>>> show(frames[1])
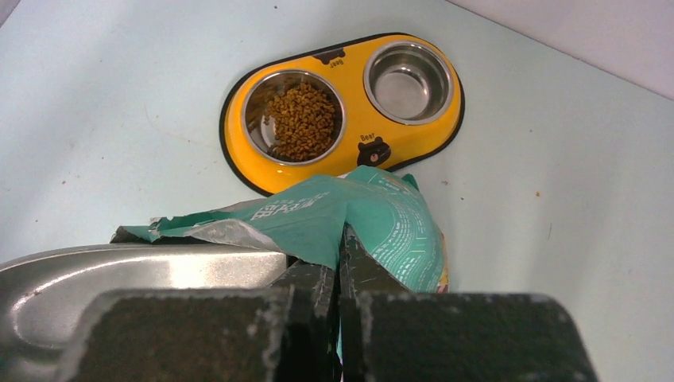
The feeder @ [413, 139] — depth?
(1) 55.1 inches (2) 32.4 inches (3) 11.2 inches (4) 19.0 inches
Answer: (4)
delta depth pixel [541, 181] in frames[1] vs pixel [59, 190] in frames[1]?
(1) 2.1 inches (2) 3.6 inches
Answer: (2)
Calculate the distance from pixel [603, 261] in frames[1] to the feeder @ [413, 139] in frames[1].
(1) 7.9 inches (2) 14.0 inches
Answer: (2)
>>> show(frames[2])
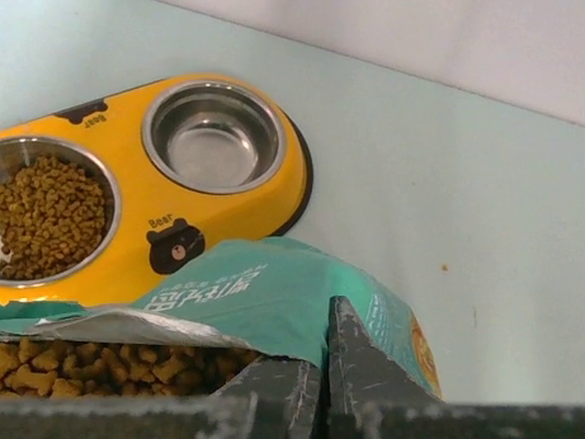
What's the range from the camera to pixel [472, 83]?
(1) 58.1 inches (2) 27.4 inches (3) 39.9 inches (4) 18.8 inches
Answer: (2)
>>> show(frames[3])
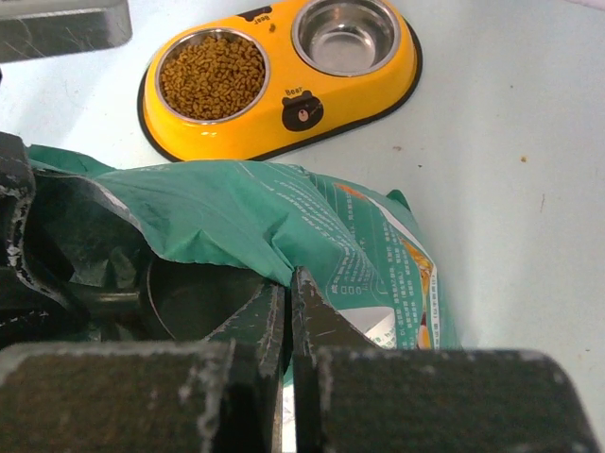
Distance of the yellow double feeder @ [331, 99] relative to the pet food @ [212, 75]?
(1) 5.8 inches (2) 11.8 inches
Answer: (1)
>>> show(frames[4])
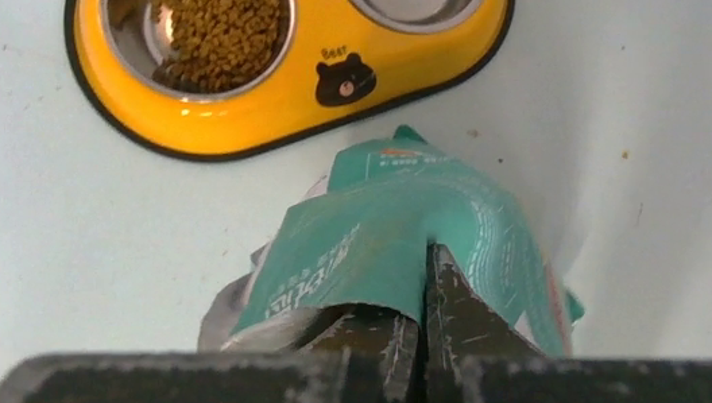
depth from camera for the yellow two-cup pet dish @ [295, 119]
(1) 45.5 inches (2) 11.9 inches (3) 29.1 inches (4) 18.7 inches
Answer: (4)
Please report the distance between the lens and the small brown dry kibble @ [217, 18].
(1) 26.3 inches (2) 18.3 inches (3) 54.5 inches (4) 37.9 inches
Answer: (2)
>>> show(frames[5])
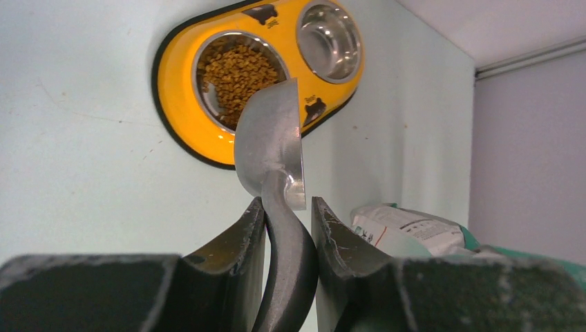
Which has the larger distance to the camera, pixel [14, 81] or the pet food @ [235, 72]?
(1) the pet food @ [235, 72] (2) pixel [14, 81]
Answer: (1)
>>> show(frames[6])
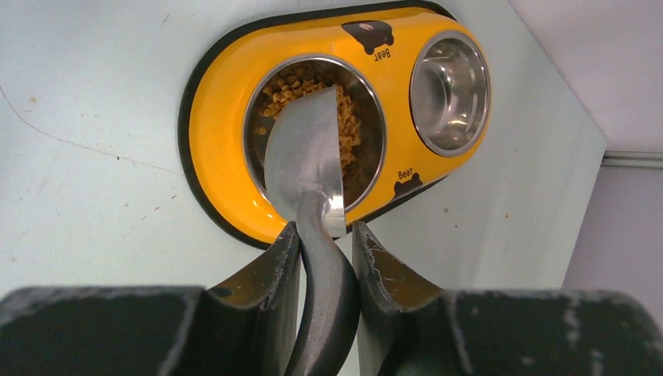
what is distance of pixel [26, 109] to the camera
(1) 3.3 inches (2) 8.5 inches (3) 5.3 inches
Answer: (2)
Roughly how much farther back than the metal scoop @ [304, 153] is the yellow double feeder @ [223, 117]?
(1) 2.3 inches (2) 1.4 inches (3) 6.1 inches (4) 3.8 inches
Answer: (4)
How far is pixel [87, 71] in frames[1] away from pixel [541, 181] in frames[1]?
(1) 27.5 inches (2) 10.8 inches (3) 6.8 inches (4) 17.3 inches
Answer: (1)
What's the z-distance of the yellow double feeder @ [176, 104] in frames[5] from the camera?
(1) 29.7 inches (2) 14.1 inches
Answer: (2)
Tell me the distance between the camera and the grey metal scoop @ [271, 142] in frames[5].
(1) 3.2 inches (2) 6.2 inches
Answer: (2)
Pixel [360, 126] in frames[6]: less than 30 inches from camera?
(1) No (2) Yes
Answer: (2)
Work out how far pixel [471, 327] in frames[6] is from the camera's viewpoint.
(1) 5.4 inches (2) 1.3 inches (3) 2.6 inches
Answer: (2)
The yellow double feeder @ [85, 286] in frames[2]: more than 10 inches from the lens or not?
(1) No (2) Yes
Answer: (2)
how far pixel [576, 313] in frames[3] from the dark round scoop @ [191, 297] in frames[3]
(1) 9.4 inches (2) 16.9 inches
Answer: (2)
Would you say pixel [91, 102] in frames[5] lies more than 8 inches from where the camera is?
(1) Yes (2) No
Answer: (1)
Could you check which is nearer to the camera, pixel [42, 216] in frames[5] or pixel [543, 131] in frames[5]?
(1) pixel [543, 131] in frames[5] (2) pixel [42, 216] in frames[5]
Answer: (2)
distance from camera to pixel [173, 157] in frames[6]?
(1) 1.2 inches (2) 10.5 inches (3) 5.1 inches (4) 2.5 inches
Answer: (2)
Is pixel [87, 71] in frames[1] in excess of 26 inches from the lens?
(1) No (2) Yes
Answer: (1)
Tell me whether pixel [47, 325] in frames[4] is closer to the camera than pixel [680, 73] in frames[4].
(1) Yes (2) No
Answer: (1)
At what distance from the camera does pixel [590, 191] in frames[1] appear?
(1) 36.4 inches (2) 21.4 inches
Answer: (2)
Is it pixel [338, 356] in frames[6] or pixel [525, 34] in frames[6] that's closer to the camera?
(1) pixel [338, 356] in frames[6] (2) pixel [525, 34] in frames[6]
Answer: (1)
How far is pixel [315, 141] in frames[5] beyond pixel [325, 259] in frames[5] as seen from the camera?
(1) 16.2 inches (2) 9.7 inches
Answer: (1)
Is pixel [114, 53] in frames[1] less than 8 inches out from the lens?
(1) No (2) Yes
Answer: (1)
